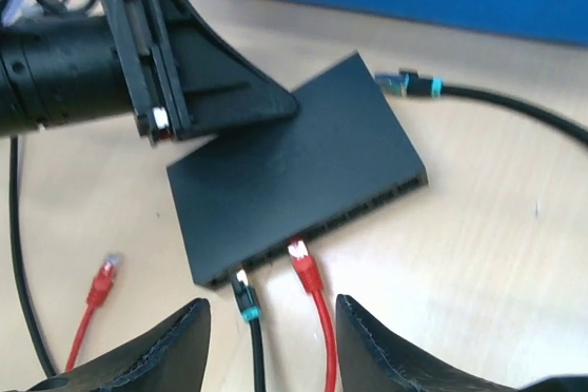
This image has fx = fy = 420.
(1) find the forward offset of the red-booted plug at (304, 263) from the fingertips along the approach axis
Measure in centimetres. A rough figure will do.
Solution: 8
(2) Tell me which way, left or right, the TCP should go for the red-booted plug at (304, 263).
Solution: right
